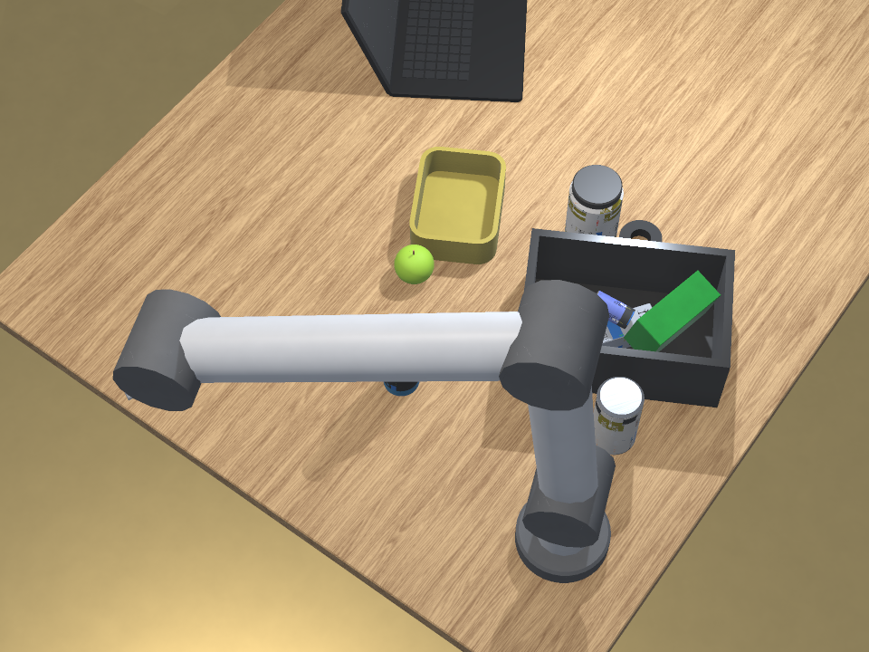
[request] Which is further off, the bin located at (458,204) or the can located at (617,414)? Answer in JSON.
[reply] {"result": "bin"}
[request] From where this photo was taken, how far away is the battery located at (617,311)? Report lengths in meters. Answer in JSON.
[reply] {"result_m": 2.2}
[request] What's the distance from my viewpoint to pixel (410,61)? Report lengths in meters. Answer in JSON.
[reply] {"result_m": 2.6}
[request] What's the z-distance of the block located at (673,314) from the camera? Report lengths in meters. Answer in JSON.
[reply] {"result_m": 2.2}
